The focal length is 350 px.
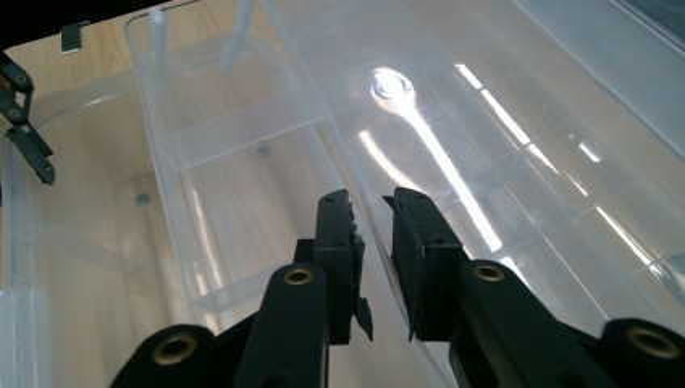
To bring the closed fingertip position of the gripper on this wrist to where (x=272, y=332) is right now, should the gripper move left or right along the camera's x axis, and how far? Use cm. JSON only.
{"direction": "left", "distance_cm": 2.0}

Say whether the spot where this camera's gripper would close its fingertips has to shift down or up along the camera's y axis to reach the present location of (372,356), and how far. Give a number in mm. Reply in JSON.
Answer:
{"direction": "down", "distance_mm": 113}

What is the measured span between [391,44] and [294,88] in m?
0.126

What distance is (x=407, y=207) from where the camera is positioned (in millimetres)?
92

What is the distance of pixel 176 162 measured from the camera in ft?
1.117

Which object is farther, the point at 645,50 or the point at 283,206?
the point at 645,50

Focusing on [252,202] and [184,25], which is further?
[184,25]

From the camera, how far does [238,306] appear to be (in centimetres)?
27.6

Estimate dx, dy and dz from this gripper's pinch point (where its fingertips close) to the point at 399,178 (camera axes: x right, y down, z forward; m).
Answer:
(0.045, -0.021, 0.216)

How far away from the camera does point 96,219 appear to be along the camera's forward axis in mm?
316

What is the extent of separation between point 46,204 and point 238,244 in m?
0.191

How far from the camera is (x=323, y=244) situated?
7.8cm

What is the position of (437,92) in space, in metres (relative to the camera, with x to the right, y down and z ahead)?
(0.101, -0.107, 0.373)

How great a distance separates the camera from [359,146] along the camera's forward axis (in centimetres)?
34.5

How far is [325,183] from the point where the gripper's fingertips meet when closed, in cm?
21.5

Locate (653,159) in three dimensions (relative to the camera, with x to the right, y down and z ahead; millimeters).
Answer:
(293, -33, 328)

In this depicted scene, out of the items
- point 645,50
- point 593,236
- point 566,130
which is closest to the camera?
point 593,236

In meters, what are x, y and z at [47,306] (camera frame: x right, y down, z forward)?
(-0.169, 0.064, 0.200)

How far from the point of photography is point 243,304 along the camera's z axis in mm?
277

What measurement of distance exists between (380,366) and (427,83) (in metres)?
0.282

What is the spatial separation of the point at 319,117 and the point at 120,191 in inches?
7.97

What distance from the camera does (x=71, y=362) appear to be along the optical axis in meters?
0.261

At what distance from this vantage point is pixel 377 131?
352 mm

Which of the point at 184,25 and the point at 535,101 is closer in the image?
the point at 535,101

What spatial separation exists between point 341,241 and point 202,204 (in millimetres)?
270

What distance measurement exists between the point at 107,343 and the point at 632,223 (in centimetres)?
43.9

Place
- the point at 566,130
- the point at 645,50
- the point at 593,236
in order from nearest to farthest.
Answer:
1. the point at 593,236
2. the point at 566,130
3. the point at 645,50
